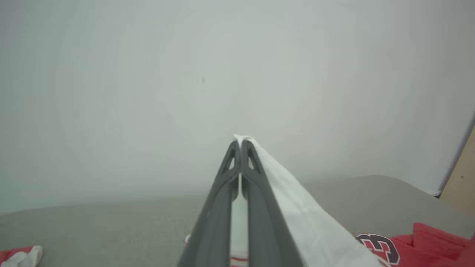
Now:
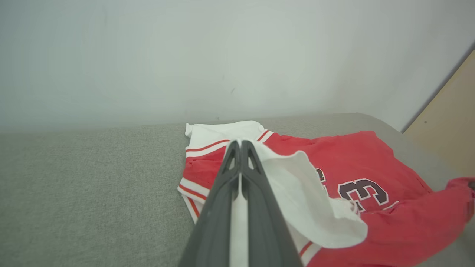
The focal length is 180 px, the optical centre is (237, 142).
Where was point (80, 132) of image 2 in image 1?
[145, 201]
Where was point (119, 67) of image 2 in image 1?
[171, 151]
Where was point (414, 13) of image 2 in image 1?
[405, 80]
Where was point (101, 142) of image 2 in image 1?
[159, 209]
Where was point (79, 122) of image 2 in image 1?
[138, 193]
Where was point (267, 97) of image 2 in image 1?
[286, 164]
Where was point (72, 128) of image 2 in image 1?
[131, 198]
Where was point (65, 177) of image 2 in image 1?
[138, 235]
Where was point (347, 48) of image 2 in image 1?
[350, 116]
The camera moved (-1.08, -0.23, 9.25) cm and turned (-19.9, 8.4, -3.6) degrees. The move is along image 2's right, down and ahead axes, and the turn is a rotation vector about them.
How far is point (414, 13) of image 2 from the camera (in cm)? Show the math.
Match in image 1: (405, 80)
Lens distortion: too large to triangulate
Depth ≈ 56.5 cm
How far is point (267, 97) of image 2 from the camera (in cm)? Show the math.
Match in image 1: (286, 164)
Lens distortion: small
Without the rotation = (286, 164) rotated by (19.9, -8.4, 3.6) degrees = (259, 103)
Parallax in x = 259 - 267 = -8 px, too small to triangulate
Depth ≈ 55.1 cm
